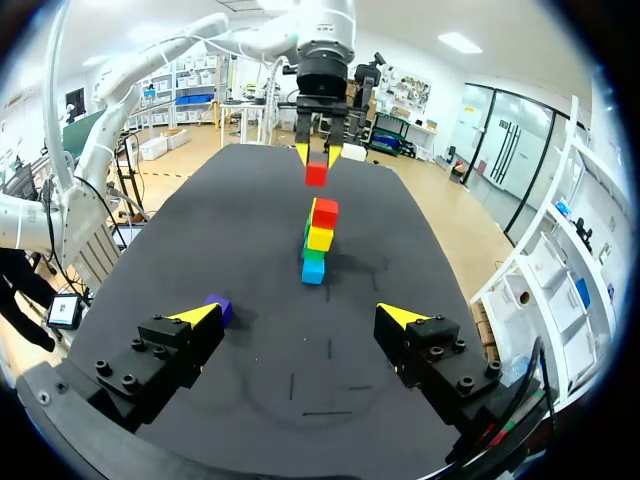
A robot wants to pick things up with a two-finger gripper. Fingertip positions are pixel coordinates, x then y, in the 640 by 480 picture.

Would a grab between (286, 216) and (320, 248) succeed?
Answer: No

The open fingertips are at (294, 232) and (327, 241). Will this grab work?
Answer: No

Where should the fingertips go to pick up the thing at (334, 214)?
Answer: [[303, 222], [340, 228]]

